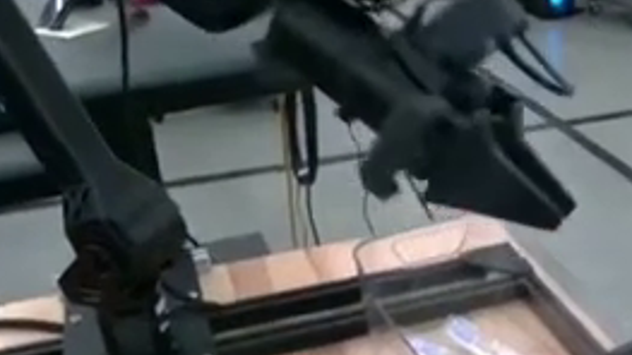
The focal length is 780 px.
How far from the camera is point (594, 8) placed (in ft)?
16.095

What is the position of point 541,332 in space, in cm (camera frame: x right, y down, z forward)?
(20.9, 14.3, 69.4)

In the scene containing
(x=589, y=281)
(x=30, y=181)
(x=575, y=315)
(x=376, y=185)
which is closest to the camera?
(x=376, y=185)

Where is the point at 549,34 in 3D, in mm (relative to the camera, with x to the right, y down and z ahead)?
(1412, -864, 4686)

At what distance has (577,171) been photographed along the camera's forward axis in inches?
115.03

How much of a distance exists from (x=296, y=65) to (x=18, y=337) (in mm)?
443

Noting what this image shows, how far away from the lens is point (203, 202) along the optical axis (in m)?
2.882

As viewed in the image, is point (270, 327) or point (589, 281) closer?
point (270, 327)

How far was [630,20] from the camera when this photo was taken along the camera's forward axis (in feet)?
15.602

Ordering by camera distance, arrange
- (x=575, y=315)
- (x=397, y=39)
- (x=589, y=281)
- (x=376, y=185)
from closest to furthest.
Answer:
1. (x=376, y=185)
2. (x=397, y=39)
3. (x=575, y=315)
4. (x=589, y=281)

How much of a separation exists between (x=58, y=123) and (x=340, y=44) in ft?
0.830

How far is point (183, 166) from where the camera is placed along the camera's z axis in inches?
125.15

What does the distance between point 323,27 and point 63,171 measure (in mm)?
257

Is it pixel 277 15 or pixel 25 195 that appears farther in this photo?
pixel 25 195

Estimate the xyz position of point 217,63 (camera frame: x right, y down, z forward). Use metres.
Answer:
(-0.123, -0.144, 1.058)

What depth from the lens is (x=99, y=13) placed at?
1289mm

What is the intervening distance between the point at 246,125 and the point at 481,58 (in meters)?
3.130

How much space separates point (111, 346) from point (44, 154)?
0.174 meters

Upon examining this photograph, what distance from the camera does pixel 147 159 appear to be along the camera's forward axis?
3.423 ft

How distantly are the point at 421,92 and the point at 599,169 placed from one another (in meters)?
2.699

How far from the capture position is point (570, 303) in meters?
0.703

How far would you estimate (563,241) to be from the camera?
246.5cm

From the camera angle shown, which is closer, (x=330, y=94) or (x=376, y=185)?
(x=376, y=185)
